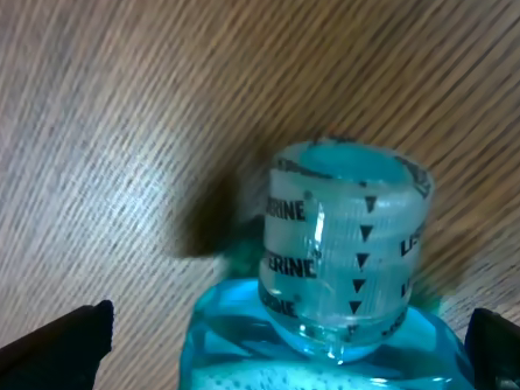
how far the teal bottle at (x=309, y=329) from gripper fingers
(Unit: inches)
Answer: 0.6 inches
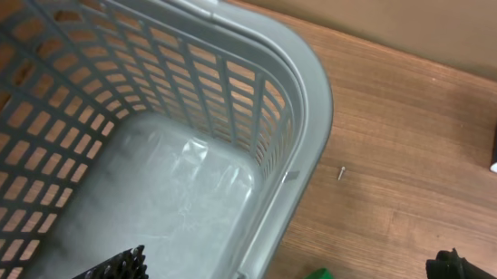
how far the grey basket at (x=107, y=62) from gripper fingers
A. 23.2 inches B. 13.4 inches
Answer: B
